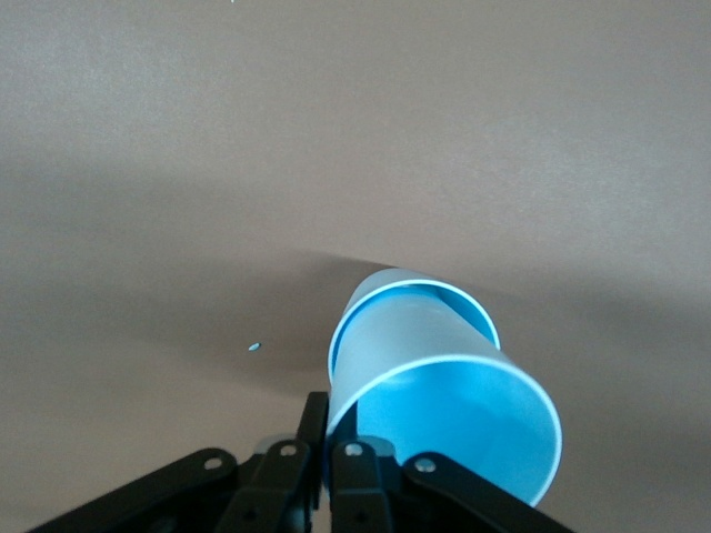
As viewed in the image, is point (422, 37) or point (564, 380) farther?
point (564, 380)

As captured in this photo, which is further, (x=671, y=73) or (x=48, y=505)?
(x=48, y=505)

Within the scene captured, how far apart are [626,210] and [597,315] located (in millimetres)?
67

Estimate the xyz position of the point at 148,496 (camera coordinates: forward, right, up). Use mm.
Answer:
(97, -48, -51)

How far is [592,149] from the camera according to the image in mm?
253

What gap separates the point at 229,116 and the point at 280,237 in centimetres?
7.5

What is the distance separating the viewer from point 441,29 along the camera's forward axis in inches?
9.40

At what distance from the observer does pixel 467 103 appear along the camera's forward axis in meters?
0.246

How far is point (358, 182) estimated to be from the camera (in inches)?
9.98

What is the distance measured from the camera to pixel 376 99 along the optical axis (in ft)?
0.804

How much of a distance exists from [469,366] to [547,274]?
10.2 centimetres

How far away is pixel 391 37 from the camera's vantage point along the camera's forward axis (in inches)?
9.41

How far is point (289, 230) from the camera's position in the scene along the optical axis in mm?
258

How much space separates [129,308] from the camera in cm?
26.5

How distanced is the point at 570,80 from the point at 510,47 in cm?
4.0

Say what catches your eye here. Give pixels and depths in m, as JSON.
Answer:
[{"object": "cup", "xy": [444, 390], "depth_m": 0.206}]

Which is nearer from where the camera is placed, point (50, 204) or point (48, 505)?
point (50, 204)

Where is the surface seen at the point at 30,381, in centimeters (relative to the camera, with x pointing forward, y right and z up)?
(27.3, -21.0, -7.0)
